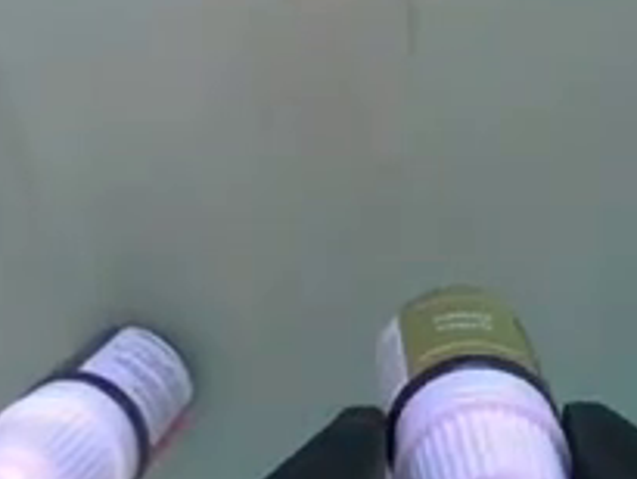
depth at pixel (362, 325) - 14.6 centimeters
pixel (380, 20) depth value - 13.8 centimeters
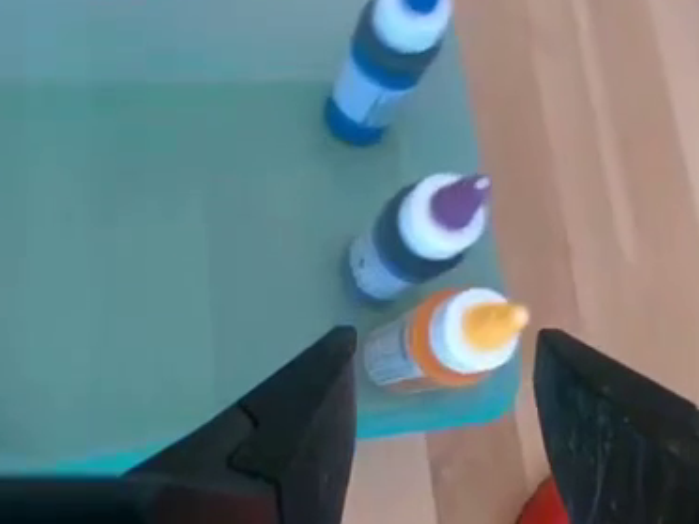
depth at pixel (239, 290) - 28.1 centimeters
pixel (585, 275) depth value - 32.4 centimeters
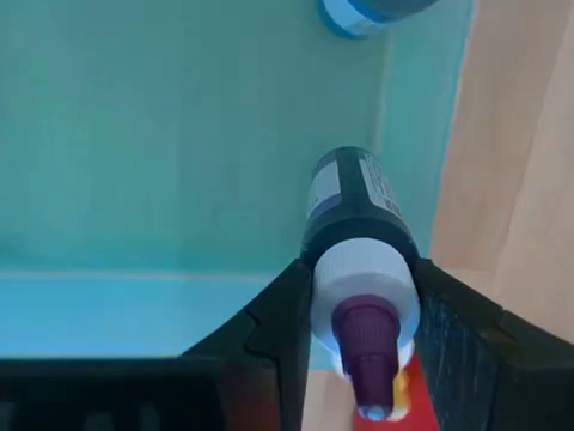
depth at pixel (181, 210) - 20.8 centimeters
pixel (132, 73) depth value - 18.6 centimeters
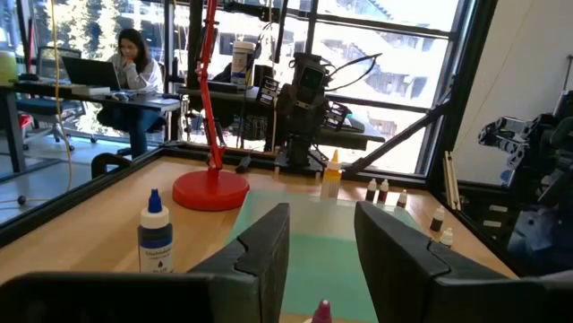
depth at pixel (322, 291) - 35.8 centimeters
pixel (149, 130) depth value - 261.8 centimeters
